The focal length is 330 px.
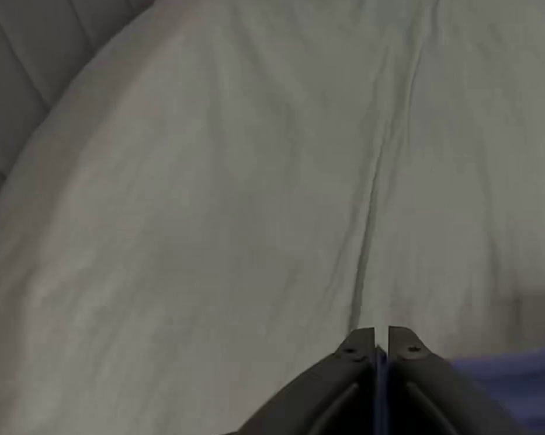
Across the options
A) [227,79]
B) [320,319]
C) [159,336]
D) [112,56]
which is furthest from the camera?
[112,56]

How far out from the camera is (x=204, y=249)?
0.271 m

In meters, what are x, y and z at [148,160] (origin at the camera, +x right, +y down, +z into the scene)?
(-0.135, -0.058, 0.346)

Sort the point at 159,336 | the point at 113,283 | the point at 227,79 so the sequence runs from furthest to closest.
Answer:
the point at 227,79 → the point at 113,283 → the point at 159,336

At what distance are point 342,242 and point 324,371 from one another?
6.38 inches

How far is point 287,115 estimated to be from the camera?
1.064 feet

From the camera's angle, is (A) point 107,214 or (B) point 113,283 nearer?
(B) point 113,283

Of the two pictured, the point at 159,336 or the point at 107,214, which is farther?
the point at 107,214

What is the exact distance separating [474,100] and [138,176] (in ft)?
1.167

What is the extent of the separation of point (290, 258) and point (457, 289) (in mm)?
122

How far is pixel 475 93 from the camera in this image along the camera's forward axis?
28.1 centimetres

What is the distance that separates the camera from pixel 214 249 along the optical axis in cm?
26.8

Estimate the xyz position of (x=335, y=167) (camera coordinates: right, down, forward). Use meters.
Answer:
(0.053, -0.042, 0.276)

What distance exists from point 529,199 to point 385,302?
0.489 ft

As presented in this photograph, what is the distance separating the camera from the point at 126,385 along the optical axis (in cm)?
23.2

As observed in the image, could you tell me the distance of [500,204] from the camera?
21.7 centimetres

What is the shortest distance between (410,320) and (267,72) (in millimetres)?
312

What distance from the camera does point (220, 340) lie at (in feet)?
0.756

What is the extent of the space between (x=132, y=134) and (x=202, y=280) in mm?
222

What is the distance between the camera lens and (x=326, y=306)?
221 millimetres

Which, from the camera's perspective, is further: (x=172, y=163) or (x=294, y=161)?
(x=172, y=163)

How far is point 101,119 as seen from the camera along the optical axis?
42.4 cm

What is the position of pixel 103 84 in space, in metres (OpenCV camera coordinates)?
(-0.289, -0.201, 0.483)
